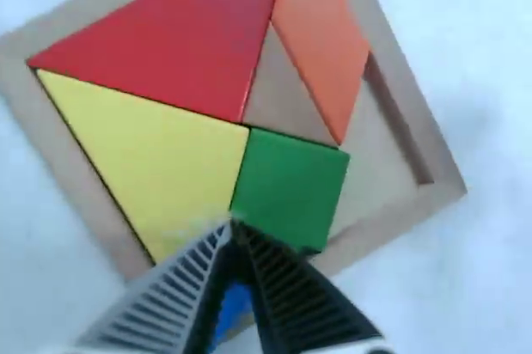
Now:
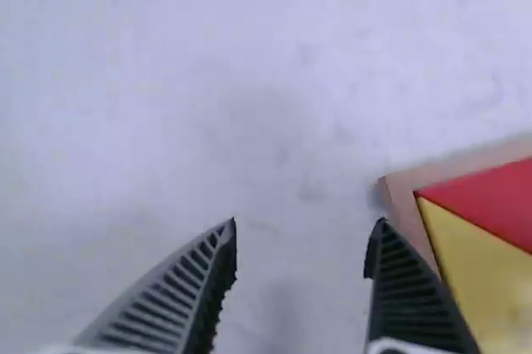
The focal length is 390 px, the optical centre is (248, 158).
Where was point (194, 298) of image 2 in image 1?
on the gripper
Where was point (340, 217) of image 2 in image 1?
out of view
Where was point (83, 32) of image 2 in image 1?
out of view
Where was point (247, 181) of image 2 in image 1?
out of view
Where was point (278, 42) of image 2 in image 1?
out of view
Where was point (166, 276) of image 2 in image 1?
on the gripper
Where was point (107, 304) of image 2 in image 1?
out of view
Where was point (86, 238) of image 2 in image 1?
out of view
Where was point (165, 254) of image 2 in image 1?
out of view
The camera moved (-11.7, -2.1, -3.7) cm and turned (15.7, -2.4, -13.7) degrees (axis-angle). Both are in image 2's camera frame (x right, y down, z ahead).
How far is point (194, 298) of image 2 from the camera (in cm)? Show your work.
Match in image 1: it moves with the camera, so can't triangulate
Depth by eye ~ 9.7 cm
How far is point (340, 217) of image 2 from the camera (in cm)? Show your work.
Match in image 1: out of view, so can't triangulate
Depth by eye ~ 16.0 cm
